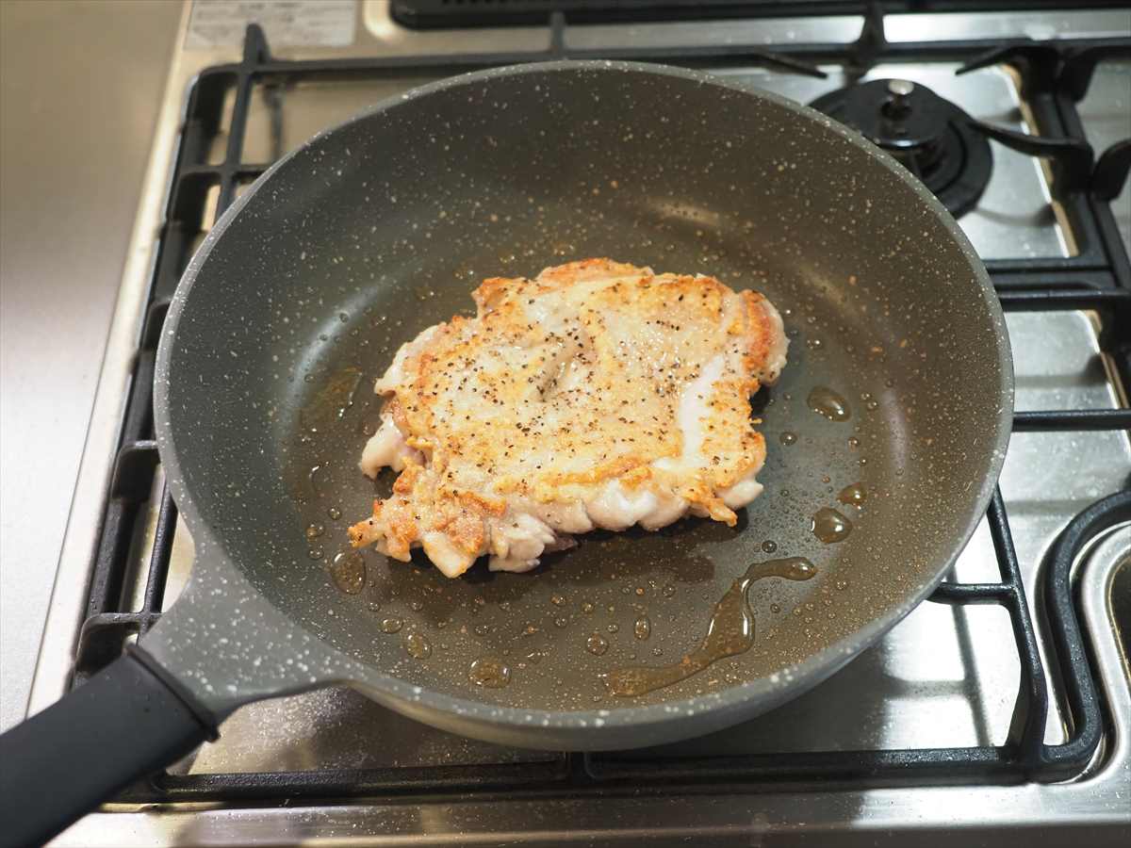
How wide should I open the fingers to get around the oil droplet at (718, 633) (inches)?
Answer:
I'd say 0.5 in.
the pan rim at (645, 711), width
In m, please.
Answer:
Approximately 0.239 m.
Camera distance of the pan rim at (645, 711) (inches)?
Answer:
16.6 in, roughly.
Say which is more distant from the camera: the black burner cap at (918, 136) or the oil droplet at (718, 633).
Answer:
The black burner cap.
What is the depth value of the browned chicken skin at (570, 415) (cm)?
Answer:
Approximately 51.8 cm.
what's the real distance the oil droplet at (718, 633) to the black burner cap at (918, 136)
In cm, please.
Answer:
Around 21.8 cm, point to point.
